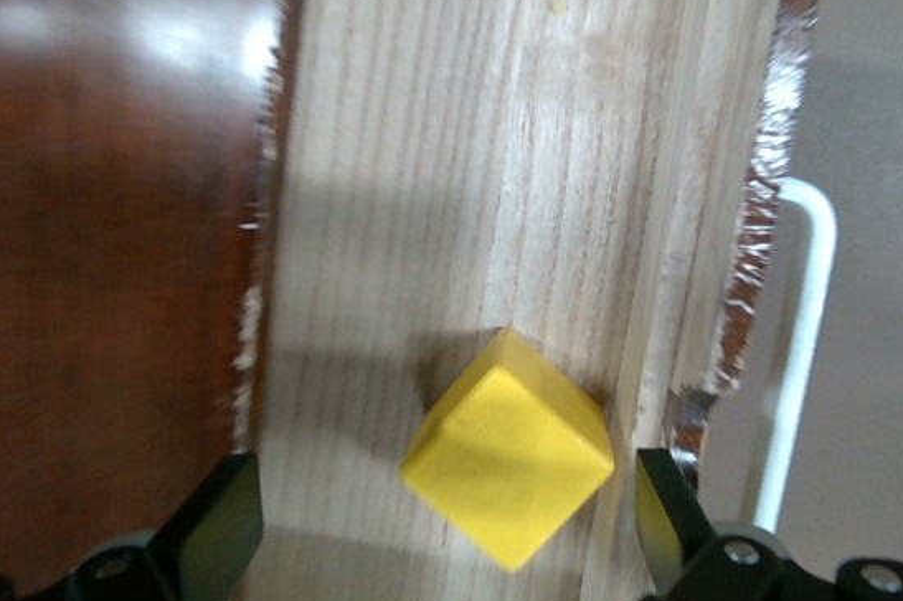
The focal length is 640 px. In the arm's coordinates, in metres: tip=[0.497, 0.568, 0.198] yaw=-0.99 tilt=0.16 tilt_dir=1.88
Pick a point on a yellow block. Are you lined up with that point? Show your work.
Yellow block: at (507, 458)
Where the gripper would land: (468, 421)
Error right in the image ≈ 0.012 m
Error up in the image ≈ -0.011 m
Image right, in the arm's axes = (cos(yaw), sin(yaw)) = (cos(-0.99), sin(-0.99)) = (0.549, -0.836)
Image up, in the arm's axes = (-sin(yaw), cos(yaw)) = (0.836, 0.549)
Move = error right × image right + error up × image up = 0.012 × (0.549, -0.836) + (-0.011) × (0.836, 0.549) = (-0.003, -0.016) m
New position = tip + move = (0.497, 0.568) + (-0.003, -0.016) = (0.494, 0.552) m
Distance to move = √((-0.003)² + (-0.016)²) = 0.016 m
Lined up (within 0.02 m)? 0.016 < 0.02, so yes
